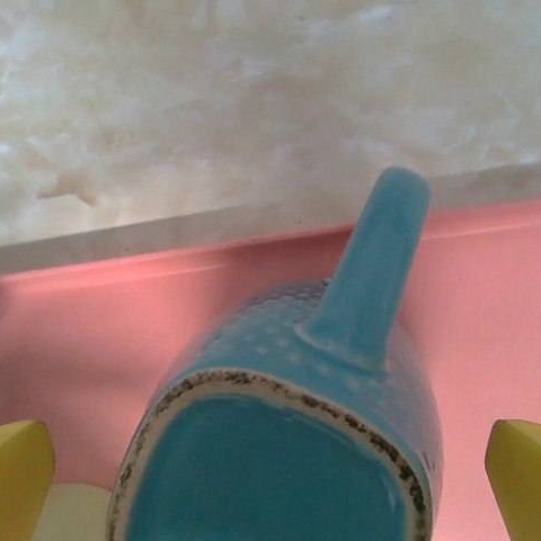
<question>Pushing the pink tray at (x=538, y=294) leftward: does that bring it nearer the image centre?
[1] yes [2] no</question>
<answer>[1] yes</answer>
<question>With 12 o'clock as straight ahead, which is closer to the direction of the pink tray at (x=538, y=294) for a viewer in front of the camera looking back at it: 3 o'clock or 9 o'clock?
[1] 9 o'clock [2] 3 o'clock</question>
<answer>[1] 9 o'clock</answer>
